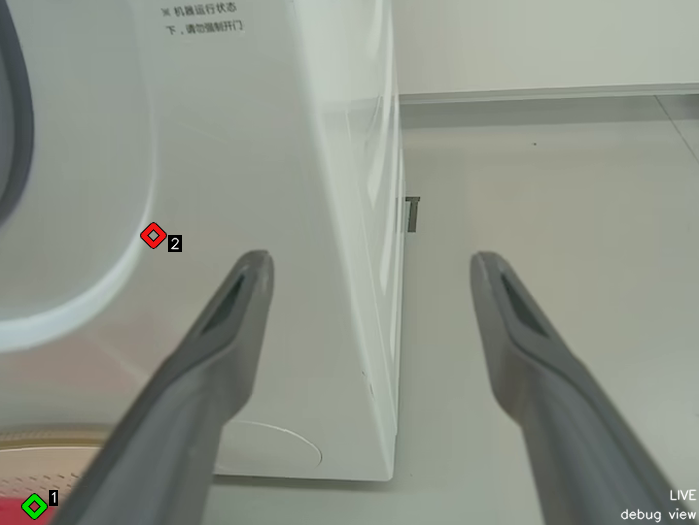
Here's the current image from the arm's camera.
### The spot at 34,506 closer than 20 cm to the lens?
Nope.

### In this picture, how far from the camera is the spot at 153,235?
Approx. 24.9 cm.

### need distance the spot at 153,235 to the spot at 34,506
Approx. 32.1 cm.

